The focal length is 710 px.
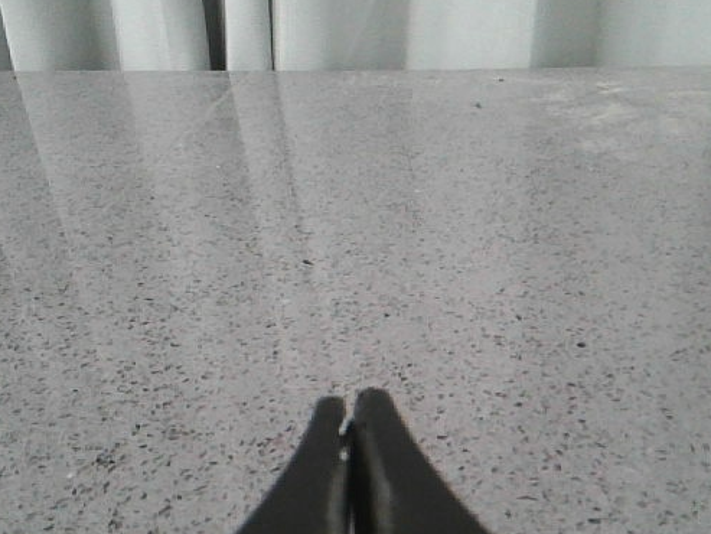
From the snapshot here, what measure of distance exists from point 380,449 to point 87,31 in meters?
0.691

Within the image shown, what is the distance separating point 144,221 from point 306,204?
86mm

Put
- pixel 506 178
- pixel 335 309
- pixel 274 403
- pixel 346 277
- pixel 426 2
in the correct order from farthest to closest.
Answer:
pixel 426 2 → pixel 506 178 → pixel 346 277 → pixel 335 309 → pixel 274 403

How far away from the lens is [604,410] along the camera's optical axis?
0.767 ft

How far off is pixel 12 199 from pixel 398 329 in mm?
256

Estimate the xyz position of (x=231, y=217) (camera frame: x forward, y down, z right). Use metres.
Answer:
(0.374, -0.026, -0.066)

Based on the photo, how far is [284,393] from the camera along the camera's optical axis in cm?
24.7

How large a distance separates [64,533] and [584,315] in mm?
198

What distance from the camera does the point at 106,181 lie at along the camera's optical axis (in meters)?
0.425

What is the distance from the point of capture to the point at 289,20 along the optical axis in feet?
2.045

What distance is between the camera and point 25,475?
217mm

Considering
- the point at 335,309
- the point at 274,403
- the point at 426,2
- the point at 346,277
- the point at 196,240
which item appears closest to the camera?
the point at 274,403

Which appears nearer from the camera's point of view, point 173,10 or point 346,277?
point 346,277

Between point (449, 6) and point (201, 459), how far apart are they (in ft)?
1.657

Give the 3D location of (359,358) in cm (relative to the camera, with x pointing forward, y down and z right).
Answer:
(26.2, 3.4, 0.2)

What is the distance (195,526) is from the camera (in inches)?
7.80

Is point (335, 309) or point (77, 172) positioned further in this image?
point (77, 172)

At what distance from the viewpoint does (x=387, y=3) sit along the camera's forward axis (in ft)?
2.057

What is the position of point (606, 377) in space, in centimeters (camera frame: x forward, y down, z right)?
(24.9, 3.8, 8.7)

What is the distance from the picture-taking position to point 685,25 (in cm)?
59.9

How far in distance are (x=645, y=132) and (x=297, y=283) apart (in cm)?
28.4

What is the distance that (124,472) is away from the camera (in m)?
0.216

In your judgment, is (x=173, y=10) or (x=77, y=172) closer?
(x=77, y=172)
